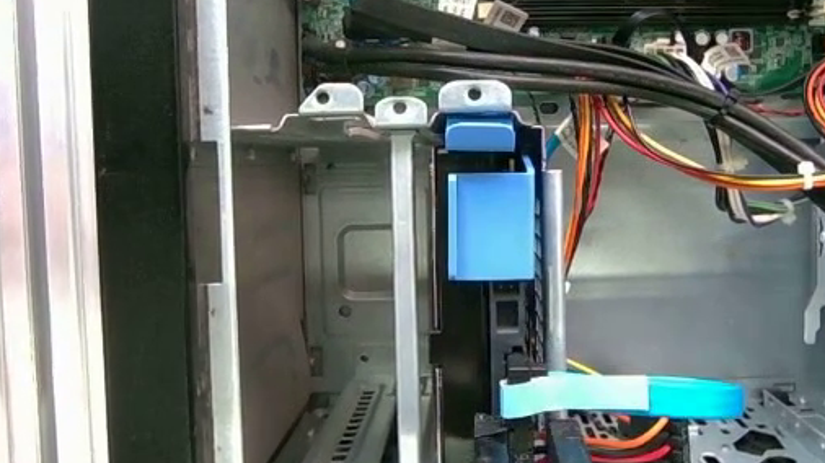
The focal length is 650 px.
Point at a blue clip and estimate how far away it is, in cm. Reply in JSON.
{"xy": [659, 396], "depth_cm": 15.4}
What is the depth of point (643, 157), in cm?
31.6
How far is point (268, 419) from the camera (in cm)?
23.1
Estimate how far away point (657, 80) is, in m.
0.234
